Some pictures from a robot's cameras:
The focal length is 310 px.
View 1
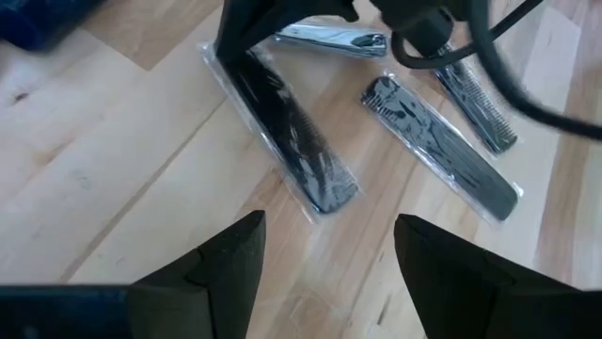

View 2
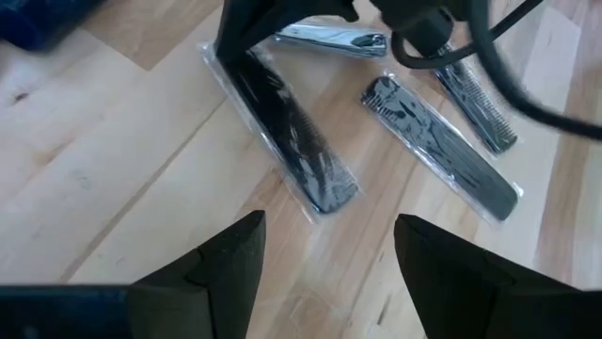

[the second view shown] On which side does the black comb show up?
right

